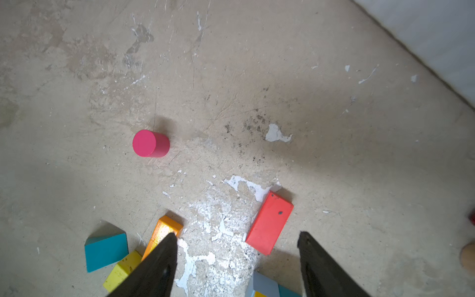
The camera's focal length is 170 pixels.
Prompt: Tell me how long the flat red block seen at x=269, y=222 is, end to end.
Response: 2.4 inches

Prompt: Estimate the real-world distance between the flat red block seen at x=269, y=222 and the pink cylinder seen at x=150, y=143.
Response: 6.1 inches

